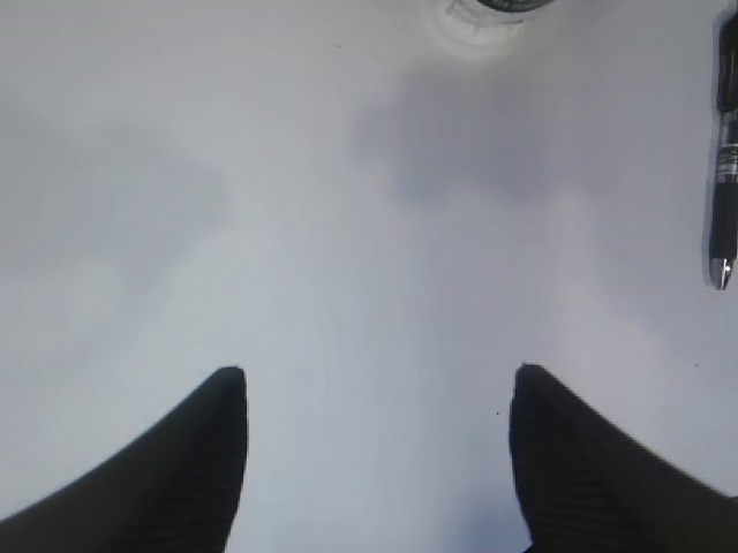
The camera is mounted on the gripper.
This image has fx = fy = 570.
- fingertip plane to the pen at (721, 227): 6.9 inches.
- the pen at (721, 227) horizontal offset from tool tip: 6.9 inches to the right.
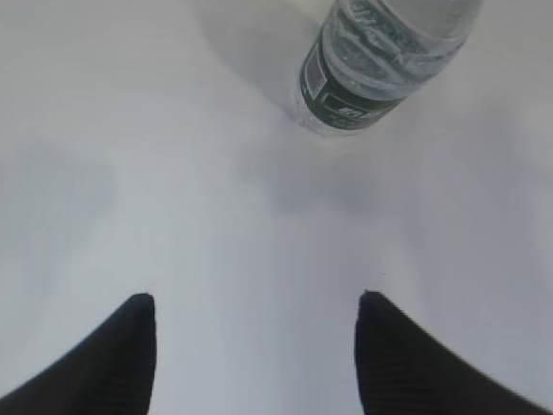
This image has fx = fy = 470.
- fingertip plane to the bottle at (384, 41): 3.8 inches.
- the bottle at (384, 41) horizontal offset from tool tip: 2.0 inches to the right.
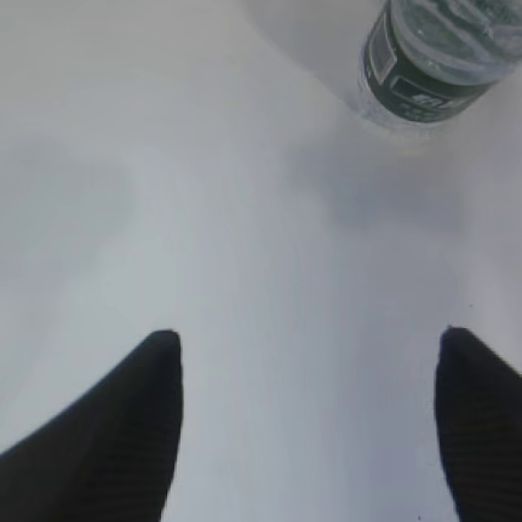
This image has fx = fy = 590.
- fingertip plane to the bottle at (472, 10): 3.8 inches.
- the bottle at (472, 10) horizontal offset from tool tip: 2.0 inches to the right.
